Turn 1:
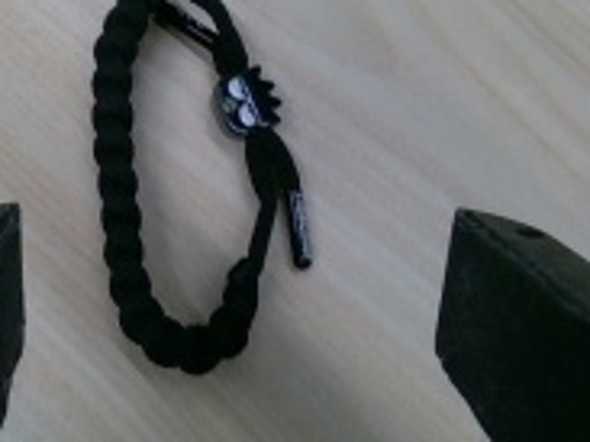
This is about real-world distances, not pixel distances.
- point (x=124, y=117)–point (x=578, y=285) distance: 4 in
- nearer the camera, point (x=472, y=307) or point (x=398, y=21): point (x=472, y=307)
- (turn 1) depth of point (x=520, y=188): 7 in
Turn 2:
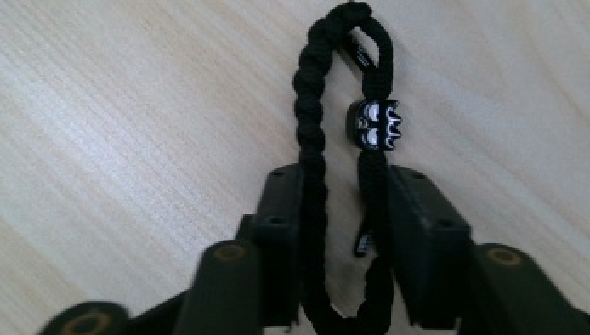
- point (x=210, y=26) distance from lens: 4 in
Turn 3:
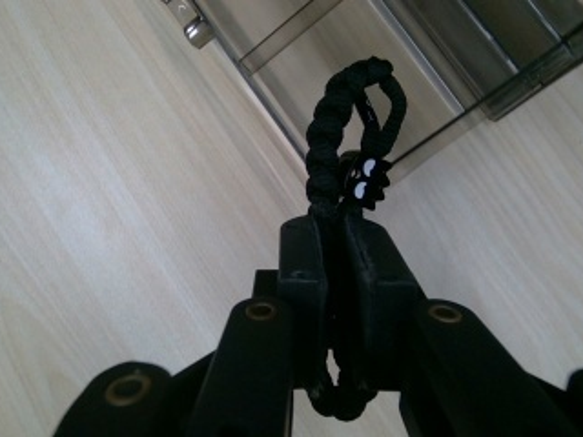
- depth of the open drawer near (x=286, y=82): 8 in
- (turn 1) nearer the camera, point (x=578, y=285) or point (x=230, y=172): point (x=578, y=285)
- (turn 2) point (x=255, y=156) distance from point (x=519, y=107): 3 in
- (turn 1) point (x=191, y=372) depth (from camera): 6 in
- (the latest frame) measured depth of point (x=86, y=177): 8 in
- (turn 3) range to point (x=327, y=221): 4 in
